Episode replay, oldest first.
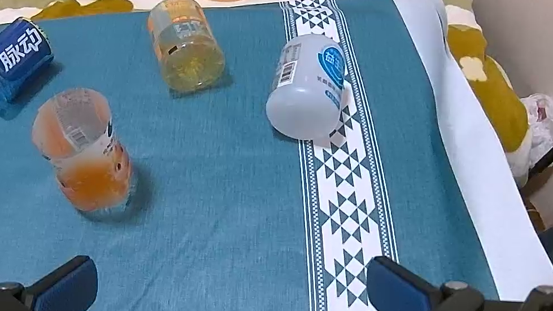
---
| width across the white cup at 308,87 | 2.3 in |
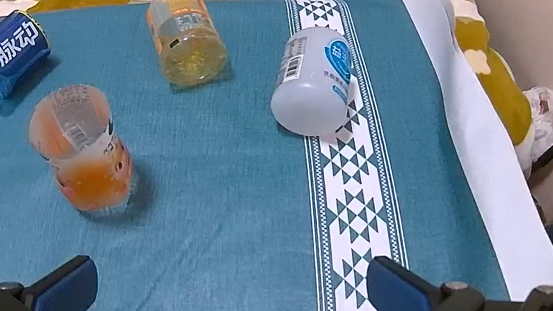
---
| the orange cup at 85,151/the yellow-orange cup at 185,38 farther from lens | The yellow-orange cup |
